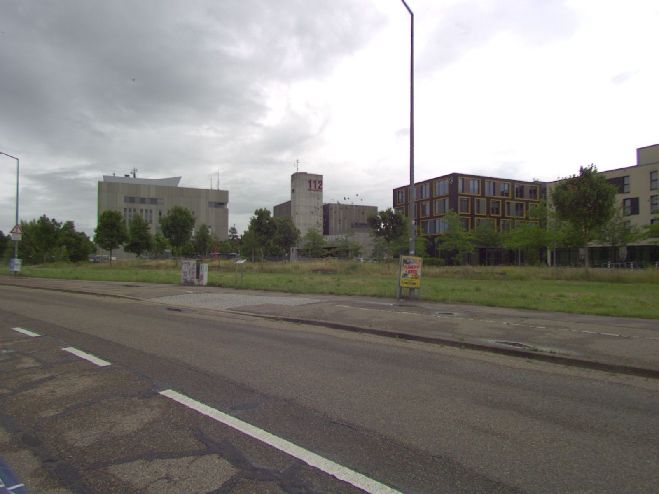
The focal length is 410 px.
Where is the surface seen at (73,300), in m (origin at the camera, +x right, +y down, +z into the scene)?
(-9.22, 1.87, 14.38)

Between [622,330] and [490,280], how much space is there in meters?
16.9

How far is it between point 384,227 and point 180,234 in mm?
22698

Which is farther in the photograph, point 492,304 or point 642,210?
point 642,210

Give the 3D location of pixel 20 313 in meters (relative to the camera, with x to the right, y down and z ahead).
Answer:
(-8.42, 1.75, 10.81)

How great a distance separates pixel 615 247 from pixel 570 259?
14459 mm

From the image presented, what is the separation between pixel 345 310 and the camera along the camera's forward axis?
32.3 ft

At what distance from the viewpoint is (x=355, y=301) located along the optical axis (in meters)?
11.9

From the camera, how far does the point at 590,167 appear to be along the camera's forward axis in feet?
72.3

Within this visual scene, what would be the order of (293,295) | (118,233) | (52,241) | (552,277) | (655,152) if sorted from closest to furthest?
(293,295)
(552,277)
(118,233)
(52,241)
(655,152)

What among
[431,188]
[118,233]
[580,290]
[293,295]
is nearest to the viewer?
[293,295]

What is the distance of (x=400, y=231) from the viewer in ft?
95.8

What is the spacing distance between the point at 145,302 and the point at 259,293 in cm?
413

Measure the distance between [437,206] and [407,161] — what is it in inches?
2592

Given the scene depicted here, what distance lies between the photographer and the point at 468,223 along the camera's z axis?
241ft

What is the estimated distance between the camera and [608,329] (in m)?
7.03

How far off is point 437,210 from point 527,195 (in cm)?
1918

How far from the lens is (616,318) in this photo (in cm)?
828

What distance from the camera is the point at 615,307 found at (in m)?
10.2

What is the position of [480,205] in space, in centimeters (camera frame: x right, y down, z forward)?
(2695, -728, 7506)

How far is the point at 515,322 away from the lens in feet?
25.5

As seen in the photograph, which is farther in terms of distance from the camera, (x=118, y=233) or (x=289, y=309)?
(x=118, y=233)

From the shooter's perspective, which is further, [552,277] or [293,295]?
[552,277]
